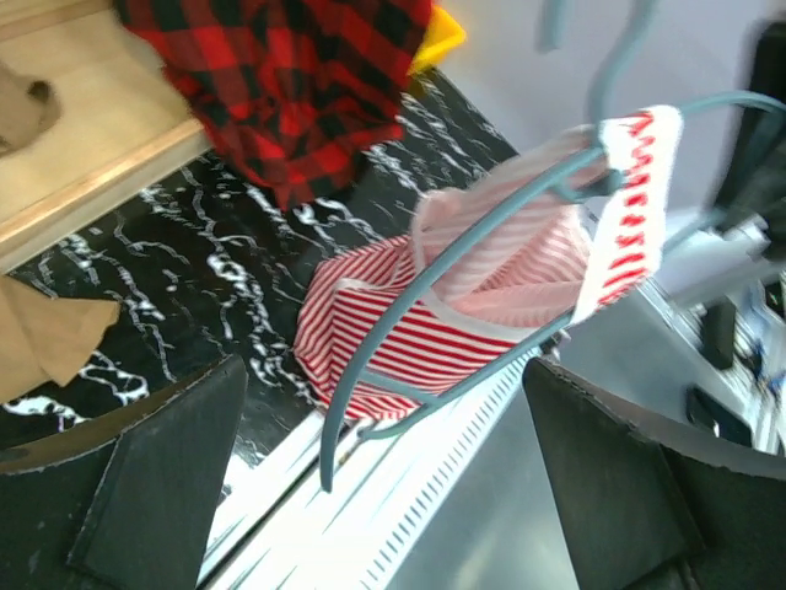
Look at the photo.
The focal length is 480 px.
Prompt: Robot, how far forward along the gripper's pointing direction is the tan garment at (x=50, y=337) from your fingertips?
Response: About 15.5 centimeters.

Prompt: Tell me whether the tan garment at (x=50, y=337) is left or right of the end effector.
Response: Confirmed: left.

